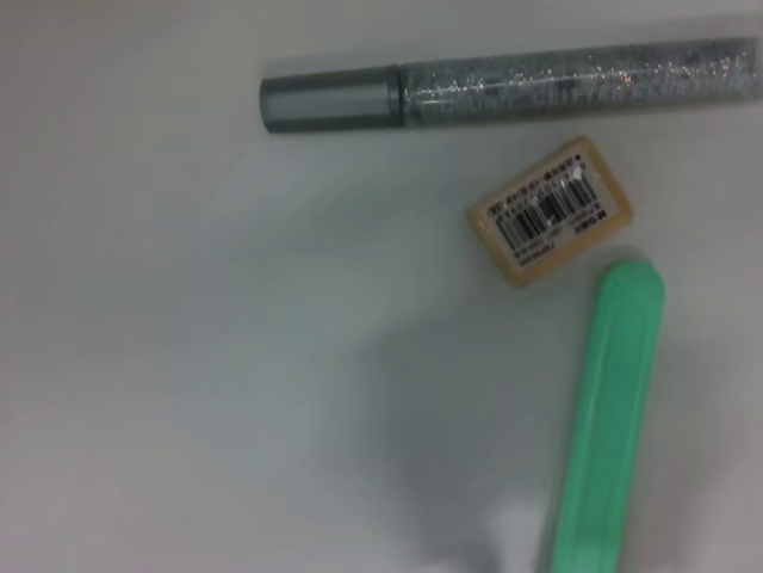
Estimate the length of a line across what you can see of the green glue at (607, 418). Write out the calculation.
Real size ~ 1.5 cm
Edge pixels: (576, 413), (642, 424)
Size in pixels = sqrt((642 - 576)**2 + (424 - 413)**2) = 67 px
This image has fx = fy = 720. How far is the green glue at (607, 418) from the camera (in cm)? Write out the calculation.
Depth = focal length * real size / size in pixels = 720 * 1.5 / 67 = 16.1 cm
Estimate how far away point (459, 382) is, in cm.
18.0
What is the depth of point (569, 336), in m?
0.177
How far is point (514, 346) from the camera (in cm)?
17.8
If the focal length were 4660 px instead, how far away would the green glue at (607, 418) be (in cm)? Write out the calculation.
Depth = focal length * real size / size in pixels = 4660 * 1.5 / 67 = 104.3 cm
